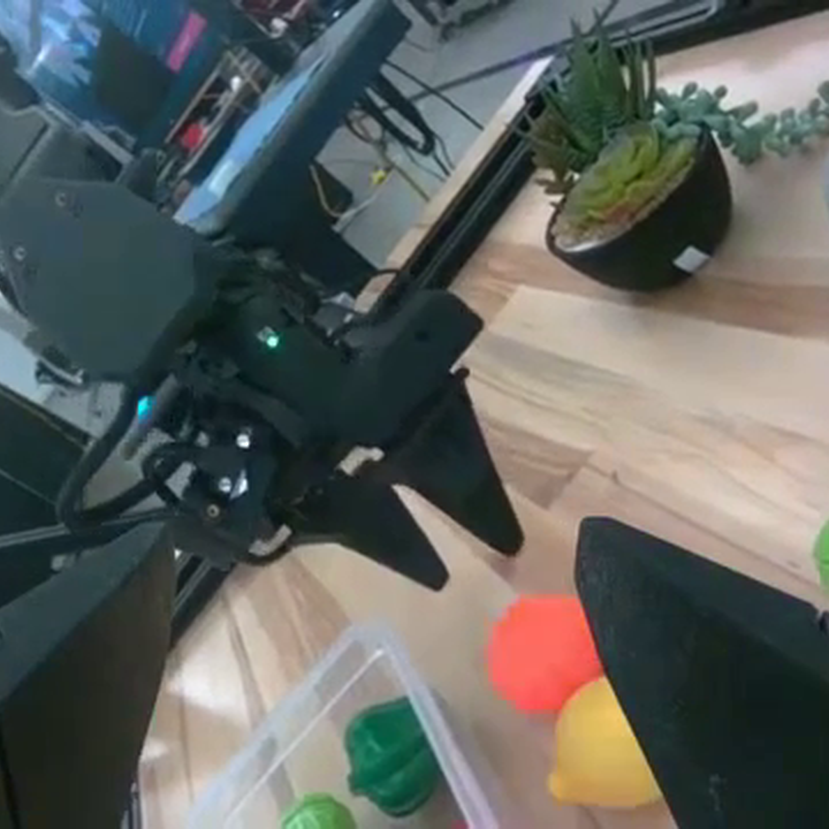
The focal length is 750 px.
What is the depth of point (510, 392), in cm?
50.4
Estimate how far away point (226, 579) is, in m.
0.690
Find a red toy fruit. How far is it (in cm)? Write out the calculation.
Position in the image: (542, 645)
Edges: (545, 597), (545, 712)
Span in pixels = 712 - 597 = 115 px
True span ≈ 4.8 cm
Distance = focal length × true span / span in pixels = 750 × 4.8 / 115 = 31.3 cm
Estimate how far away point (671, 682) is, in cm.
8.4
